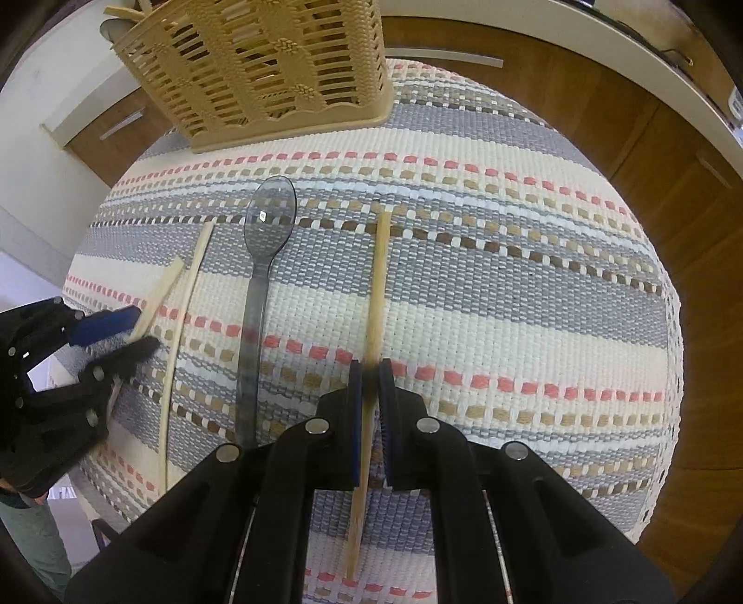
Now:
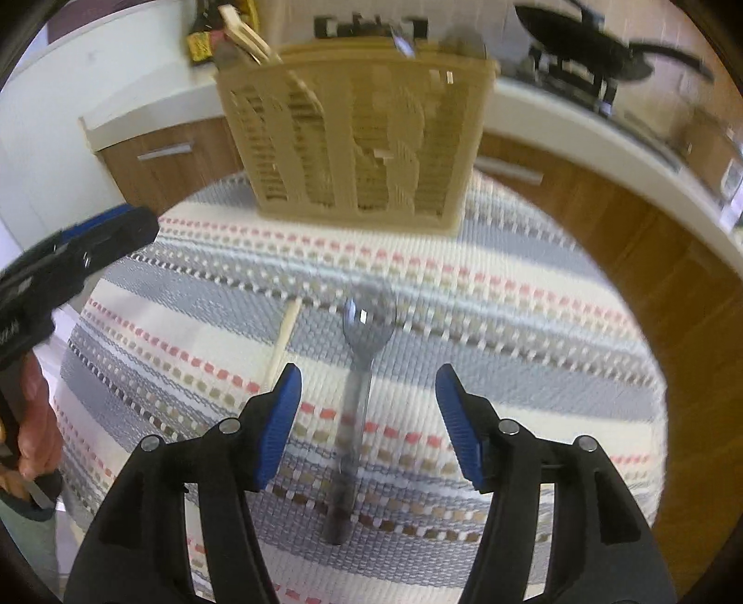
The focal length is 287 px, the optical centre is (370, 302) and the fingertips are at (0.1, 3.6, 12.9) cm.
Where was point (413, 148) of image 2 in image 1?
[297, 42]
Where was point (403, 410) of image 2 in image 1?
[308, 318]
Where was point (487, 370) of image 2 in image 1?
[416, 264]
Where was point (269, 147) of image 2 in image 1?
[172, 87]
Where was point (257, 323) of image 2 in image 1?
[180, 251]
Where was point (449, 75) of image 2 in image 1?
out of view
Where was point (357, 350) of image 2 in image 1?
[253, 257]
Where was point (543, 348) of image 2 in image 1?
[497, 236]
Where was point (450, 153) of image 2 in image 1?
[339, 36]
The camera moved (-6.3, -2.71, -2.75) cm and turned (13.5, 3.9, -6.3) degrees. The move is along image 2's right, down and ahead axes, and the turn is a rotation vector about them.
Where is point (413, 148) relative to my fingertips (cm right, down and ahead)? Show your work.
In image 1: (297, 42)
Lens distortion: too large to triangulate
Depth by eye ≈ 16.5 cm
Right of the camera ≈ 2.8 cm
Down from the camera ≈ -10.0 cm
From the fingertips = (right, down, depth) − fingertips = (2.8, -10.0, 16.5) − (0.1, 3.6, 12.9) = (2.7, -13.6, 3.6) cm
Between the fingers? no
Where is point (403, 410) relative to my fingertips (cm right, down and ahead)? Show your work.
In image 1: (308, 318)
Lens distortion: small
With the camera's turn undone = (308, 318) rotated by (-13.5, -3.9, 6.3) degrees = (279, 380)
Shift in x = 279 − 403 = -124 px
Pixels from centre = 279 − 370 = -91 px
Depth = (focal length × move right − pixels from centre × move ahead) / shift = (287 × (-6.3) − (-91) × (-2.75)) / (-124) = (-1808.1 − 250.25) / (-124) = -2058.35 / (-124) = 16.6 cm
Right of the camera ≈ 2.0 cm
Down from the camera ≈ 6.6 cm
From the fingertips = (right, down, depth) − fingertips = (2.0, 6.6, 16.6) − (0.1, 3.6, 12.9) = (1.9, 3.0, 3.7) cm
Between the fingers? no
